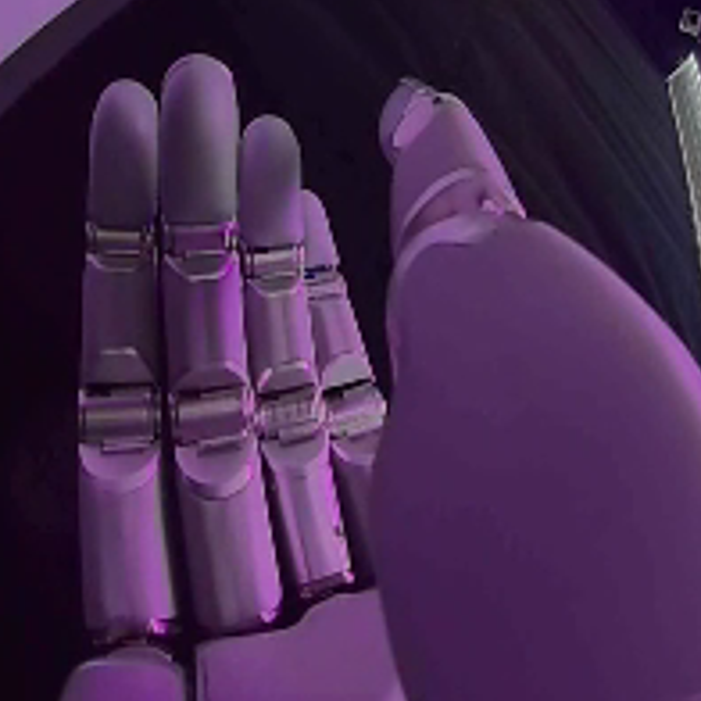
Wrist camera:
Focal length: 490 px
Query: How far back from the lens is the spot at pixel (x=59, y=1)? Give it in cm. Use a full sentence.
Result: By my estimate, the spot at pixel (x=59, y=1) is 25 cm from the camera.
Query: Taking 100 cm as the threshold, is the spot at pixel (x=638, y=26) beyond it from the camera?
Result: Yes
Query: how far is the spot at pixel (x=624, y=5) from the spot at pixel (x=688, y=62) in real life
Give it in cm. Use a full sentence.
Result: Going straight from the spot at pixel (x=688, y=62) to the spot at pixel (x=624, y=5) covers 49 cm.
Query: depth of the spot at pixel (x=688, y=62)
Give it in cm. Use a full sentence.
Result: The distance from the camera to the spot at pixel (x=688, y=62) is 213 cm.
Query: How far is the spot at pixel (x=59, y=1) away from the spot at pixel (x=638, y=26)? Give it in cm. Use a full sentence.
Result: The estimated distance from the spot at pixel (x=638, y=26) to the spot at pixel (x=59, y=1) is 293 cm.
